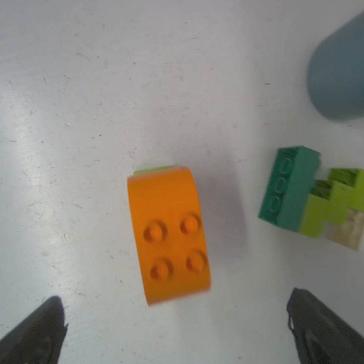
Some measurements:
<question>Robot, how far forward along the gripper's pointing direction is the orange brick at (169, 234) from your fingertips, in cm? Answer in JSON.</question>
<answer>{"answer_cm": 1.9}</answer>
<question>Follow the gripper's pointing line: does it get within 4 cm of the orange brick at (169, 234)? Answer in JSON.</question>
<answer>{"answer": true}</answer>
